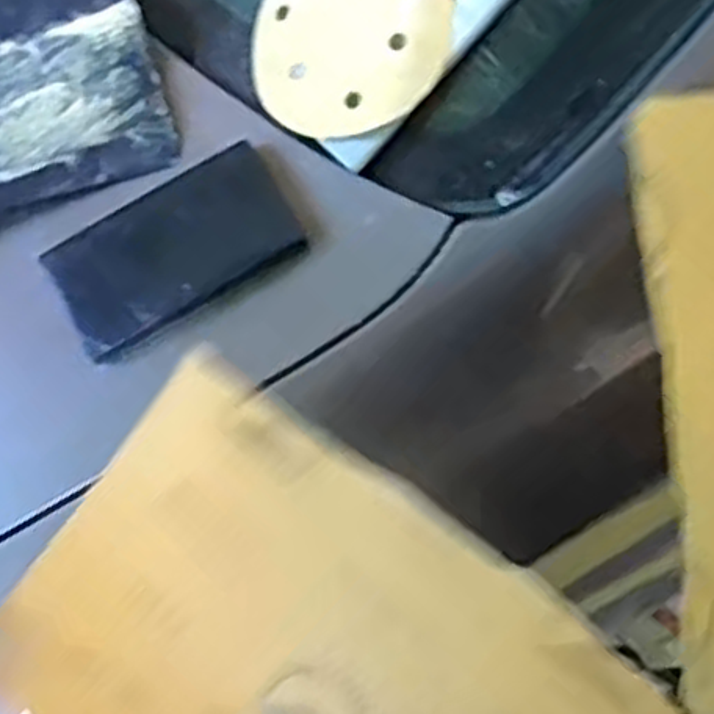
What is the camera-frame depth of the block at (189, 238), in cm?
59.6
